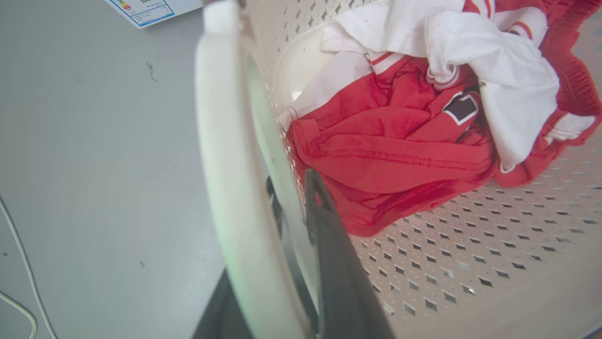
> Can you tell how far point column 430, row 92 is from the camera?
19.0cm.
